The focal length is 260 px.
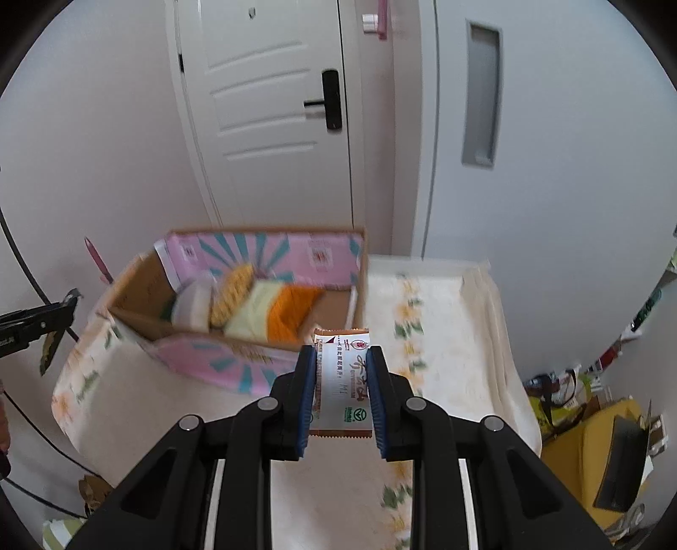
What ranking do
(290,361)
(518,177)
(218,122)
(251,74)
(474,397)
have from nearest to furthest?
(290,361)
(474,397)
(518,177)
(251,74)
(218,122)

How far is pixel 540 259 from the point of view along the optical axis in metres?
0.343

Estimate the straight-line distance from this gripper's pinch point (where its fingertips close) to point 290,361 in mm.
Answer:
81

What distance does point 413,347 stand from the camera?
295 millimetres

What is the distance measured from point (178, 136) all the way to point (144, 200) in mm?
384

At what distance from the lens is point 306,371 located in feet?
0.302

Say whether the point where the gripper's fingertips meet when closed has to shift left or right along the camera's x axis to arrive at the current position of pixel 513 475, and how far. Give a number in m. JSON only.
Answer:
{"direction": "right", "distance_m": 0.046}

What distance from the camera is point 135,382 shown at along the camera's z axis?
26.6 centimetres

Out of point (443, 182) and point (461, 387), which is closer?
point (461, 387)

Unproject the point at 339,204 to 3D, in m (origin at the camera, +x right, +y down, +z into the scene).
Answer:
(0.000, -0.402, 1.187)

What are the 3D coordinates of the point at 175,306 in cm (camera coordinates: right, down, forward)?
(-21.5, 2.3, 29.3)

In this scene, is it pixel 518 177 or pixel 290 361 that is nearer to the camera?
pixel 290 361

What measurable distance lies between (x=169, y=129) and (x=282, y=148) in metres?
0.587

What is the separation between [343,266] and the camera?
333 millimetres

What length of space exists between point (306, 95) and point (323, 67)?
0.146 meters

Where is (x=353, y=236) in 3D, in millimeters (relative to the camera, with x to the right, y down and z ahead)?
(17, -62, 302)

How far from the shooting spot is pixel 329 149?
1.003 meters

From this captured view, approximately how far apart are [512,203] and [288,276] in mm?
337

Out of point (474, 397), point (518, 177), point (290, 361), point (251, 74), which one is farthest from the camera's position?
point (251, 74)

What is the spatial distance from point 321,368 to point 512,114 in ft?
1.127

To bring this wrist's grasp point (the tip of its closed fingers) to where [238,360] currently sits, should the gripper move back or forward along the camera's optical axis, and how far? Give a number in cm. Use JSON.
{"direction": "forward", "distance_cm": 8.7}

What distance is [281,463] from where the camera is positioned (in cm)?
20.6

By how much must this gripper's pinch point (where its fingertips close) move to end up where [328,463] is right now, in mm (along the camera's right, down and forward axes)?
(-11, 129, 76)

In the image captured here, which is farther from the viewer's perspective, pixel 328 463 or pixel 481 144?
pixel 481 144

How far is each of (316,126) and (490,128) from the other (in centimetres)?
89.9

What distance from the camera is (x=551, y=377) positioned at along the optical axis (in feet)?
1.943

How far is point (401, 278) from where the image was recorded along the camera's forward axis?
0.368m
